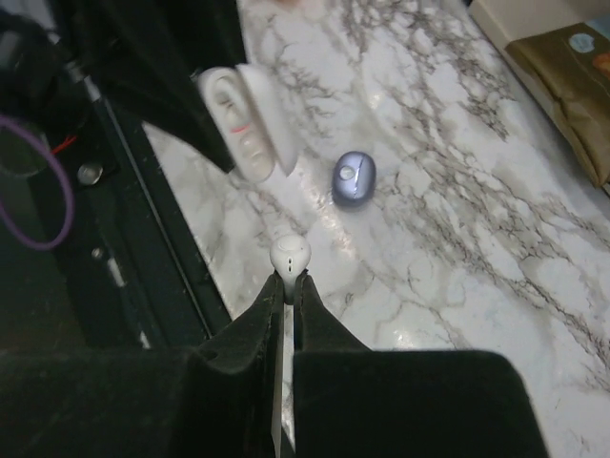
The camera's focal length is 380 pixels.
The z-distance from the camera to the white case seen at (246, 118) is 7.6 in.
The distance between the camera and the white earbud seen at (291, 256) comes out to 5.4 in.
In camera coordinates, the point at (281, 46) has a depth of 19.2 in.
The point at (437, 332) has a depth from the camera of 15.5 in.
The distance of the white case seen at (246, 118) from the white earbud seen at (291, 256) is about 3.5 in.
